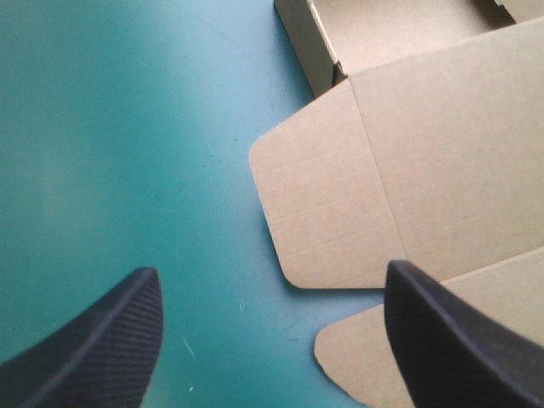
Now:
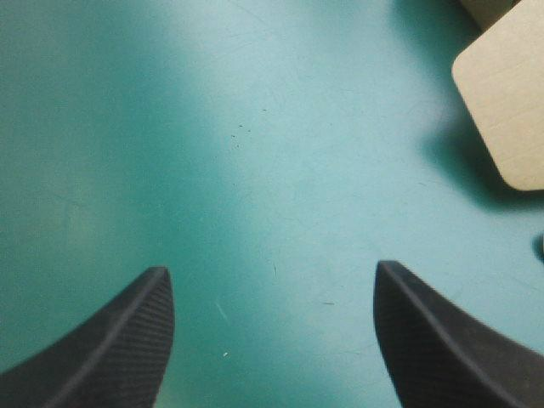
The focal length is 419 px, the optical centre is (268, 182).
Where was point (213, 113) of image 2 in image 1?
[180, 144]
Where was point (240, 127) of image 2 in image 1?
[207, 160]
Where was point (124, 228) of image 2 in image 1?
[88, 264]
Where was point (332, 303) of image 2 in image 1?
[290, 343]
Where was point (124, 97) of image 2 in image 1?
[90, 125]
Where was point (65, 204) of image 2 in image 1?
[30, 238]
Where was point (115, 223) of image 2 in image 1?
[79, 259]
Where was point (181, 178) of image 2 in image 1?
[146, 213]
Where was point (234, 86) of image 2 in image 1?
[201, 116]
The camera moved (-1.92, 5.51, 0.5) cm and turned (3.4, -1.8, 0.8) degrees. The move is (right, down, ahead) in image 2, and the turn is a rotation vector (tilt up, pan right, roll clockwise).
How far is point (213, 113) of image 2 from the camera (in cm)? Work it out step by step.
In image 1: (180, 144)
Lens distortion: small
With the camera's turn undone = (180, 144) rotated by (-3.4, 1.8, -0.8) degrees = (194, 170)
Parallax in y = 170 - 113 = 57 px
Pixels from centre = 170 - 182 = -12 px
Depth = (focal length * move down - pixels from centre * move ahead) / parallax = (419 * 5.51 - (-12) * 0.5) / 57 = (2308.69 - (-6)) / 57 = 2314.69 / 57 = 40.6 cm
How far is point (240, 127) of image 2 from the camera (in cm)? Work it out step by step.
In image 1: (207, 160)
Lens distortion: small
With the camera's turn undone = (207, 160) rotated by (-3.4, 1.8, -0.8) degrees = (220, 186)
Parallax in y = 186 - 127 = 59 px
Pixels from centre = 186 - 182 = 4 px
Depth = (focal length * move down - pixels from centre * move ahead) / parallax = (419 * 5.51 - 4 * 0.5) / 59 = (2308.69 - 2) / 59 = 2306.69 / 59 = 39.1 cm
